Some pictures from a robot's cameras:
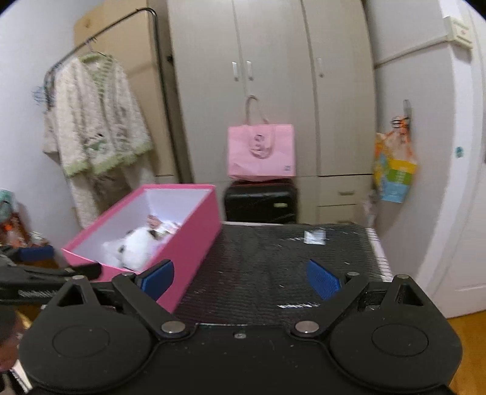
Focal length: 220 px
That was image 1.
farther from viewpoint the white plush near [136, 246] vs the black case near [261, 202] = the black case
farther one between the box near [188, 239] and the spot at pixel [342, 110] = the spot at pixel [342, 110]
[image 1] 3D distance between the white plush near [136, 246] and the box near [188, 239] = 0.095 metres
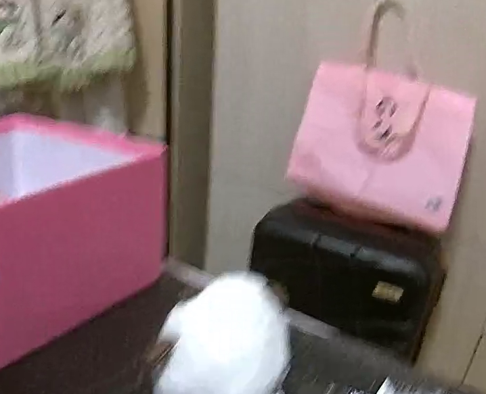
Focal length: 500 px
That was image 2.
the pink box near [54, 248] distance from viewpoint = 0.301 metres
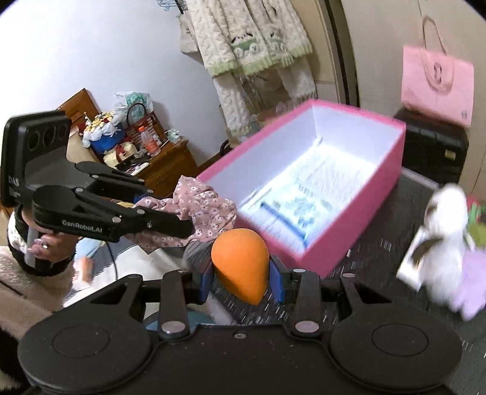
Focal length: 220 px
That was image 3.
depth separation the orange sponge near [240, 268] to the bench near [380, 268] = 0.128 metres
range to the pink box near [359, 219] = 0.260 metres
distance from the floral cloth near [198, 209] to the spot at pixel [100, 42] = 1.428 metres
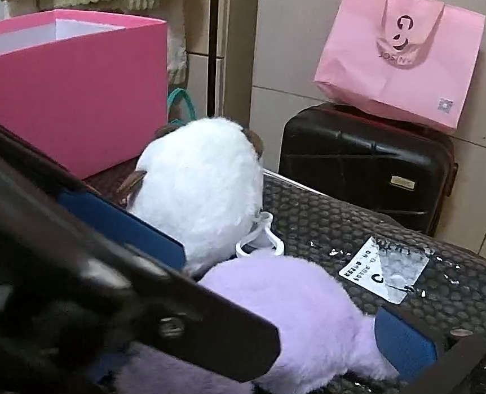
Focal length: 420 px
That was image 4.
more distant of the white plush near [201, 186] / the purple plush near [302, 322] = the white plush
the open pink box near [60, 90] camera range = 0.261 metres
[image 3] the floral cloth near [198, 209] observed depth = 0.192 metres
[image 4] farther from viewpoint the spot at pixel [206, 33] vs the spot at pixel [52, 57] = the spot at pixel [206, 33]
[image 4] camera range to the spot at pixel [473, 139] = 0.866 metres
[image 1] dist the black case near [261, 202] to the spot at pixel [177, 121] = 0.725 metres
